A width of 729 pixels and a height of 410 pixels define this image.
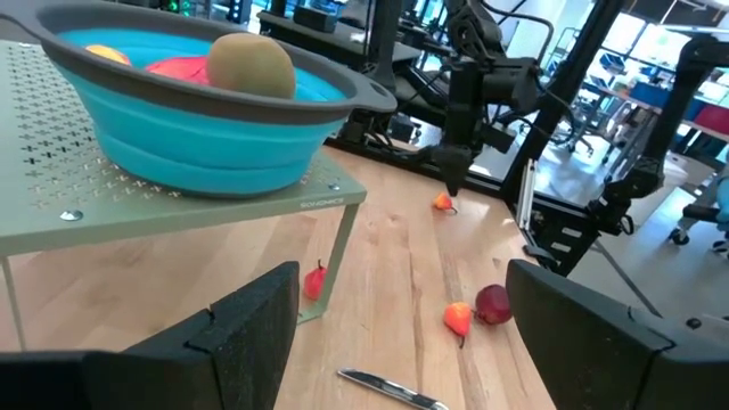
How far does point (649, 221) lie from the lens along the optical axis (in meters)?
3.72

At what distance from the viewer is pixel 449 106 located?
0.59 metres

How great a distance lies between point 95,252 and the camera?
0.36m

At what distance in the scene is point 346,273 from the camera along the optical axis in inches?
17.74

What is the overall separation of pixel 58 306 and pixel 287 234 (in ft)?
0.79

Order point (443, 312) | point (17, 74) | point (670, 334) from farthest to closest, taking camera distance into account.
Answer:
point (443, 312)
point (17, 74)
point (670, 334)

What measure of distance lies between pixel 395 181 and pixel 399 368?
43.1cm

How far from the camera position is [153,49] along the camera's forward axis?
288mm

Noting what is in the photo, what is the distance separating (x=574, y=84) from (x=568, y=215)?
11.45 inches

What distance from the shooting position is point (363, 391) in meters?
0.32

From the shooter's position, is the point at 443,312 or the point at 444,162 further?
the point at 444,162

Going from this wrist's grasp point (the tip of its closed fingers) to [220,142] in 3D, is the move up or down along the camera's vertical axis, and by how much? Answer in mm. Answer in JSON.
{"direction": "up", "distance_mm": 54}

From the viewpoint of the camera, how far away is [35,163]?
21.4cm

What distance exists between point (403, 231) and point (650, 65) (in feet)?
18.98

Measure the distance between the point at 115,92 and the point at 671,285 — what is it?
3616 mm

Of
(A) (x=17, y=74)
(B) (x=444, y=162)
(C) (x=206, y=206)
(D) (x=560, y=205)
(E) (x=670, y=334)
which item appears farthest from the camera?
(D) (x=560, y=205)

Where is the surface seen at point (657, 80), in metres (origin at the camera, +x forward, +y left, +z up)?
(4.696, -3.745, 1.656)

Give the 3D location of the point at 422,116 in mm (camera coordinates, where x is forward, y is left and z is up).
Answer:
(1156, -171, 288)

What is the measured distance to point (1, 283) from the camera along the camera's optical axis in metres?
0.18

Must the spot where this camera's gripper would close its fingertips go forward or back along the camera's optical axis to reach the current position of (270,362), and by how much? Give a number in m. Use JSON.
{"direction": "back", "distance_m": 0.027}

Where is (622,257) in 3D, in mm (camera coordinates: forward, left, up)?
(2946, -2060, -398)

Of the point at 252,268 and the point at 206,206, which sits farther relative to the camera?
the point at 252,268

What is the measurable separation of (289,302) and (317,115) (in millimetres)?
132

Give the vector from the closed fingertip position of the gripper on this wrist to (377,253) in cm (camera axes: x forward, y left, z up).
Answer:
(39.7, -0.4, -4.2)

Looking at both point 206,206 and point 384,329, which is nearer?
point 206,206

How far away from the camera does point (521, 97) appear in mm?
512

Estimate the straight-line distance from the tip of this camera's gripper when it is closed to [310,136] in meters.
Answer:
0.13
